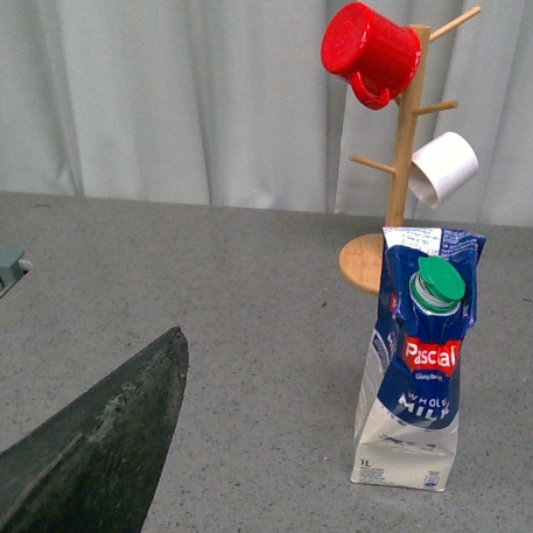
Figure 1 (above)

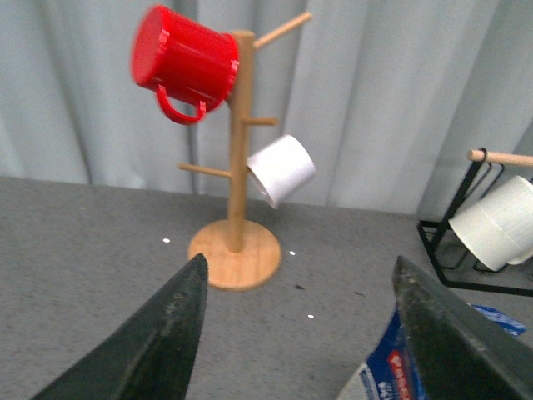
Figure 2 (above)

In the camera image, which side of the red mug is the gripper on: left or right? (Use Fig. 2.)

right

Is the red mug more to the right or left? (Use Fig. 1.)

right

